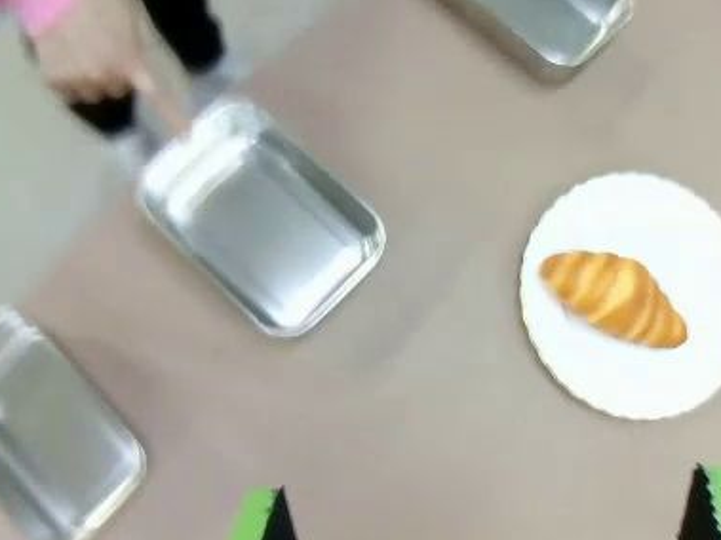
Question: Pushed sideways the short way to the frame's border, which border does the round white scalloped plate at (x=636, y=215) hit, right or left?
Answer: Right

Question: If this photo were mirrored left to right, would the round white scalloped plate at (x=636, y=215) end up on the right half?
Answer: No

